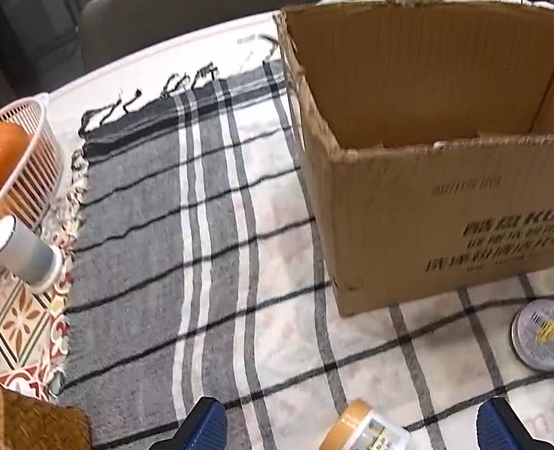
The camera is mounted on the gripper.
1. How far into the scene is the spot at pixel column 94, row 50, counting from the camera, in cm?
Roughly 56.1 cm.
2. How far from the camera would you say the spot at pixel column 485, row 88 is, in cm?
Roughly 27.3 cm.
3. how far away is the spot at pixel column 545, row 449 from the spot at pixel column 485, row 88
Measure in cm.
Roughly 28.8 cm.
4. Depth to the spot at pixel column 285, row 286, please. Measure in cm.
Roughly 27.6 cm.
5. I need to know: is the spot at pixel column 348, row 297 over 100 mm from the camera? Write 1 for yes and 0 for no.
1
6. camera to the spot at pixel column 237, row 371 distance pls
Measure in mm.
Roughly 246 mm.
